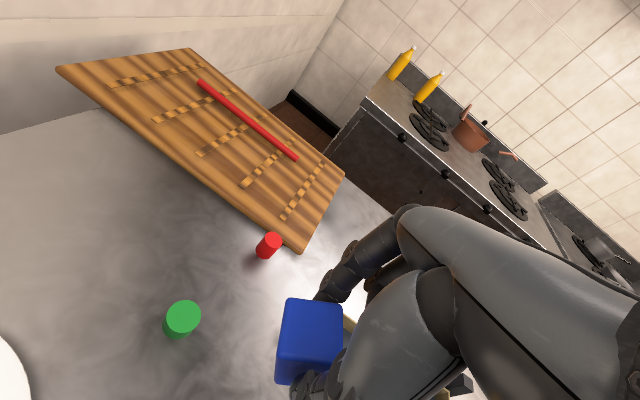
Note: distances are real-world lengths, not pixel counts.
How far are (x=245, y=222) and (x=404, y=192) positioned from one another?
137.5 cm

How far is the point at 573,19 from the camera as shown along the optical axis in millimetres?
2006

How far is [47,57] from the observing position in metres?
0.667

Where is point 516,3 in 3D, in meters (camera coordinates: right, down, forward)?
(1.439, -1.439, 2.055)

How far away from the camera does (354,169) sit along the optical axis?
5.874 ft

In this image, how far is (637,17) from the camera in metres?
1.904

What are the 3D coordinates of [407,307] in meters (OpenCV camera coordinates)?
(0.025, 0.031, 0.080)

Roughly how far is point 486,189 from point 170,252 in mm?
1813

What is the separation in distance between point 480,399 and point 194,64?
1101mm

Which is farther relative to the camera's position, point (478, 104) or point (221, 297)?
point (478, 104)

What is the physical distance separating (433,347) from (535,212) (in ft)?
8.442

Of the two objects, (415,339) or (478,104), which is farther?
(478,104)

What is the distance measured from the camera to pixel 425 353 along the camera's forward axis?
0.076 metres

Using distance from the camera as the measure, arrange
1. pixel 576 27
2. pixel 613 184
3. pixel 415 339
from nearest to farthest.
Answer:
1. pixel 415 339
2. pixel 576 27
3. pixel 613 184

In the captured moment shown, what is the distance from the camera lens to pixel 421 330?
76mm

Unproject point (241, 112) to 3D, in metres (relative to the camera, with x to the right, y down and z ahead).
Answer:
(-0.203, -0.227, 0.727)

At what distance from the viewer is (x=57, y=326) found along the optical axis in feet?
1.092

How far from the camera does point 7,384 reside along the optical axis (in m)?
0.277

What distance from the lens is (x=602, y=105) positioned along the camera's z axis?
2.206 meters

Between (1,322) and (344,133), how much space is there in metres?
1.582

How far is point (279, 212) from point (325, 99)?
249.5cm

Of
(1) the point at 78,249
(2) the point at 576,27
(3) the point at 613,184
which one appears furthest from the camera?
(3) the point at 613,184

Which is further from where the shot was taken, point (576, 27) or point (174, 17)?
point (576, 27)
